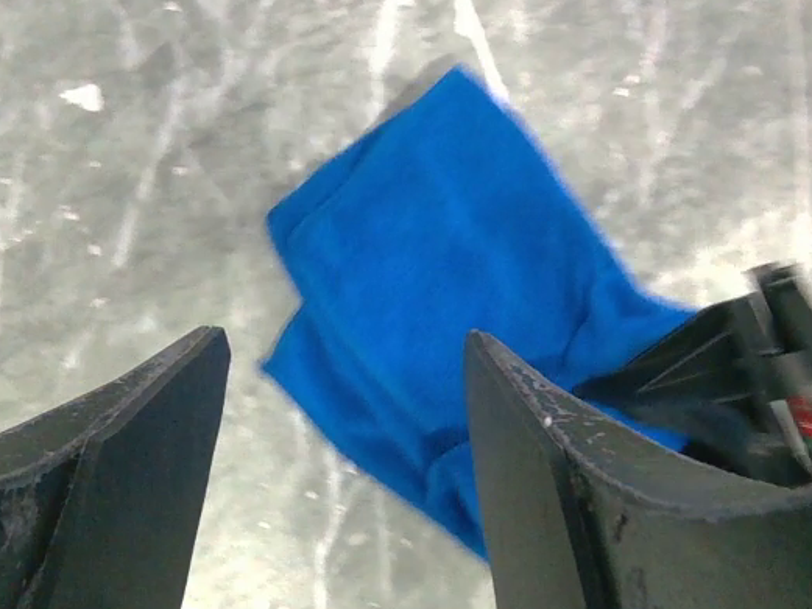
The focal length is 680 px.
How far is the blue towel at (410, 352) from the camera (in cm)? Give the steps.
Real size ≈ 15.6 cm
Edges: (322, 433), (574, 203)
Apparent size = √((574 − 322)² + (433 − 203)²) = 341 px
Distance from the camera = focal length × real size ÷ apparent size = 680 × 15.6 ÷ 341 = 31.1 cm
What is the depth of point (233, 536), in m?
0.28
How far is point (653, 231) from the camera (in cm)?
35.1
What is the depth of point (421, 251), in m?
0.30
